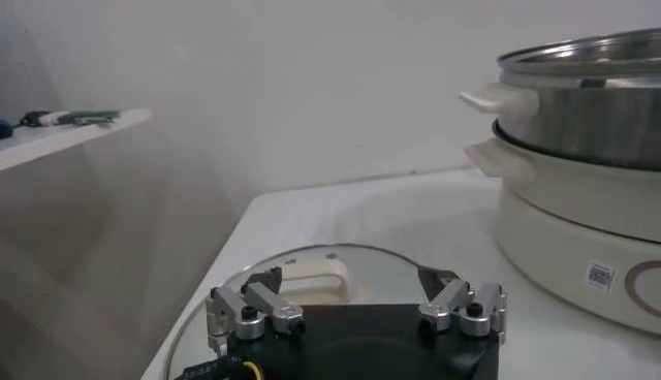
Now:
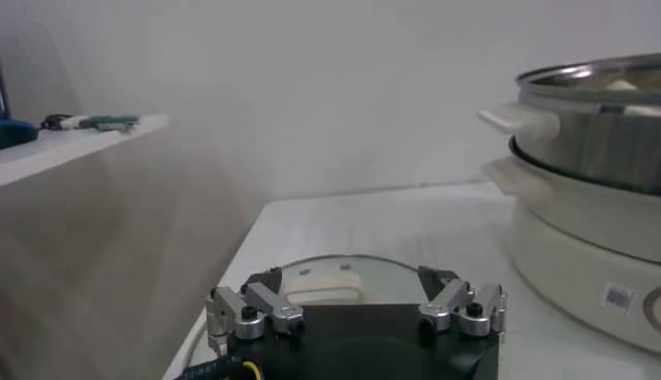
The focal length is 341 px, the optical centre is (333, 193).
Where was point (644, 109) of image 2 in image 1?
[625, 82]
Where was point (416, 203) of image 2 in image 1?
[405, 192]
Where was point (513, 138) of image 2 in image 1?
[496, 121]
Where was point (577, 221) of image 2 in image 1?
[560, 200]
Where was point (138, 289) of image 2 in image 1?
[129, 287]
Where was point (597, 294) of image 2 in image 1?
[580, 273]
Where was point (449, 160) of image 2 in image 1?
[437, 148]
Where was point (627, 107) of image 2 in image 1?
[608, 81]
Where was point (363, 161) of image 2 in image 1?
[350, 151]
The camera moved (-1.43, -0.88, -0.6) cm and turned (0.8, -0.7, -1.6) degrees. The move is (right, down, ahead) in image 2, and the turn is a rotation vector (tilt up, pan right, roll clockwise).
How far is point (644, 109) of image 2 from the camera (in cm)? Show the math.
Same point in image 1: (625, 82)
Lens distortion: small
Corrected for the turn = (625, 82) rotated by (-0.8, 0.7, 1.6) degrees = (634, 94)
Disparity in y = 94 - 109 = -15 px
Pixels from centre = 94 - 193 = -99 px
Depth = (focal length * move down - pixels from centre * move ahead) / disparity = (341 * (-0.88) - (-99) * (-0.6)) / (-15) = (-300.08 - 59.4) / (-15) = -359.48 / (-15) = 24.0 cm
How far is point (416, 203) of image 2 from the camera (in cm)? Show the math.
Same point in image 1: (405, 192)
Lens distortion: small
Corrected for the turn = (405, 192) rotated by (-0.8, 0.7, 1.6) degrees = (409, 199)
Disparity in x = 409 - 416 = -7 px, too small to triangulate
Depth by eye: about 61.5 cm
